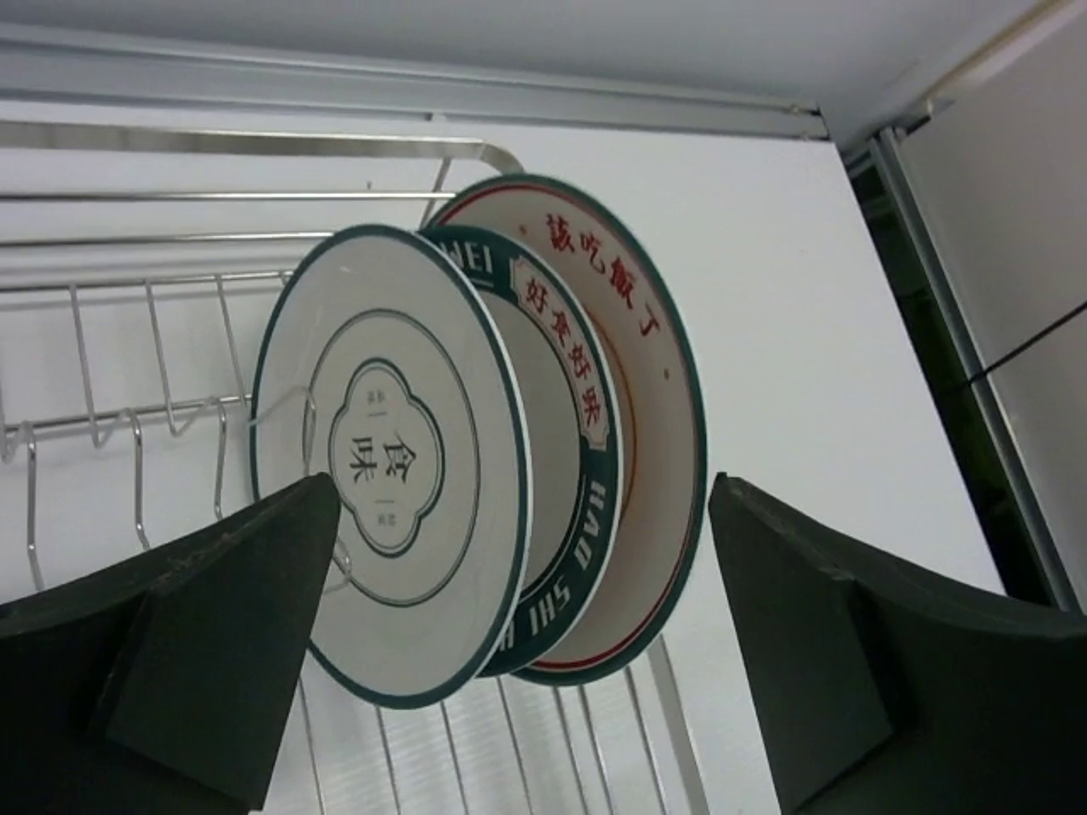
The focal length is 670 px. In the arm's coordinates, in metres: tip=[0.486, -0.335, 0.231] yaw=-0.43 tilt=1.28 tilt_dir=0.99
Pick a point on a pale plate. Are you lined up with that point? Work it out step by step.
Pale plate: pixel (379, 326)
Where the gripper would land if lowered straight down: (422, 545)
Offset right in the image ≈ -0.020 m
Offset up in the image ≈ 0.073 m
Image right, in the arm's axes = (cos(yaw), sin(yaw)) = (cos(-0.43), sin(-0.43)) = (0.909, -0.417)
Image up, in the arm's axes = (-sin(yaw), cos(yaw)) = (0.417, 0.909)
Move = offset right × image right + offset up × image up = -0.020 × (0.909, -0.417) + 0.073 × (0.417, 0.909) = (0.012, 0.075) m
Target = tip + move = (0.486, -0.335) + (0.012, 0.075) = (0.498, -0.260) m
Length of the move = √(0.012² + 0.075²) = 0.076 m
Lined up (within 0.02 m)? 0.076 ≥ 0.02, so no
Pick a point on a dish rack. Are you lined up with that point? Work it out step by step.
Dish rack: pixel (141, 267)
Where the gripper would land if lowered straight down: (422, 545)
Offset right in the image ≈ -0.117 m
Offset up in the image ≈ 0.151 m
Image right, in the arm's axes = (cos(yaw), sin(yaw)) = (cos(-0.43), sin(-0.43)) = (0.909, -0.417)
Image up, in the arm's axes = (-sin(yaw), cos(yaw)) = (0.417, 0.909)
Move = offset right × image right + offset up × image up = -0.117 × (0.909, -0.417) + 0.151 × (0.417, 0.909) = (-0.043, 0.186) m
Target = tip + move = (0.486, -0.335) + (-0.043, 0.186) = (0.443, -0.149) m
Length of the move = √((-0.043)² + 0.186²) = 0.191 m
Lined up (within 0.02 m)? 0.191 ≥ 0.02, so no
